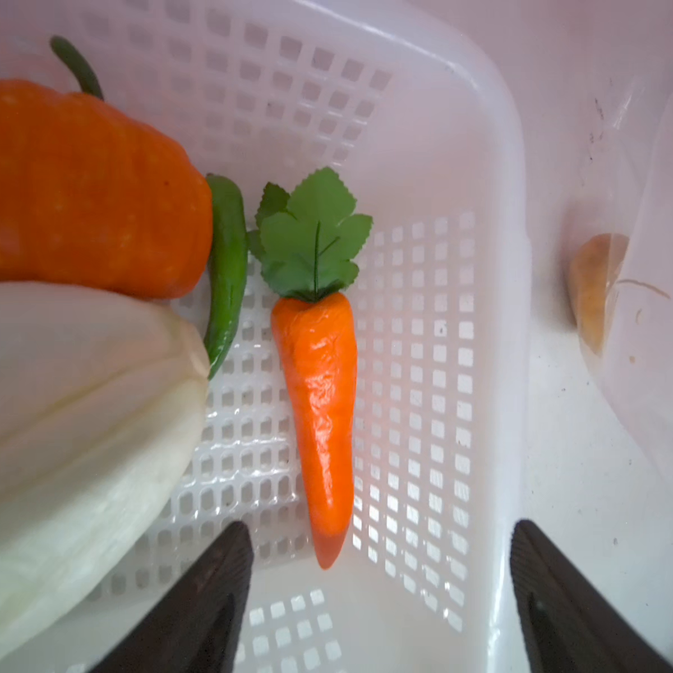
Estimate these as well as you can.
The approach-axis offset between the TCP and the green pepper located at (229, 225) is 4.3 inches.
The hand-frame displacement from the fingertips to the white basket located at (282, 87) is 1.3 inches to the left, 3.9 inches up and 3.8 inches forward.
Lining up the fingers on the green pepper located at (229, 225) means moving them 2.6 inches to the left and 2.0 inches up.
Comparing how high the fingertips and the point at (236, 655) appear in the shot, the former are higher.
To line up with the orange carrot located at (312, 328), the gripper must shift left.
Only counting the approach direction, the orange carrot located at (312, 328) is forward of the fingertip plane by 3.8 inches.
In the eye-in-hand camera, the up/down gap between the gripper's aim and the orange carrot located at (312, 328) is 0.4 inches up.
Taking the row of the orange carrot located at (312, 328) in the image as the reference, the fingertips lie below it.
